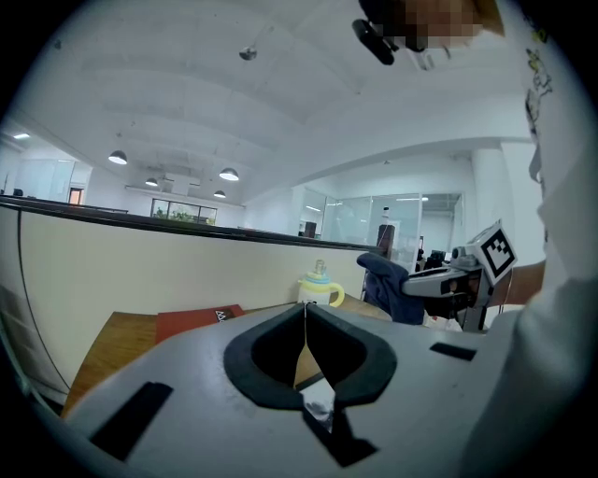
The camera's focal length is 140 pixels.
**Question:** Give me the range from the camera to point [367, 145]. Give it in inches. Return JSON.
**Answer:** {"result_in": 63.2}

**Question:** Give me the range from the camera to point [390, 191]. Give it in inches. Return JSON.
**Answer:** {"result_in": 125.2}

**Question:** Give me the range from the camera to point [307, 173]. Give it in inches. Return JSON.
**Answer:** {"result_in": 103.8}

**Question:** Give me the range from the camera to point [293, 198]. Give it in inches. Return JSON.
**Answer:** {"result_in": 141.1}

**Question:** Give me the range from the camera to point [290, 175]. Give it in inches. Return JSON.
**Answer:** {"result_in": 124.0}

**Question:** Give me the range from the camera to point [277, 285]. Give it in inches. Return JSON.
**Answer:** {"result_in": 21.2}

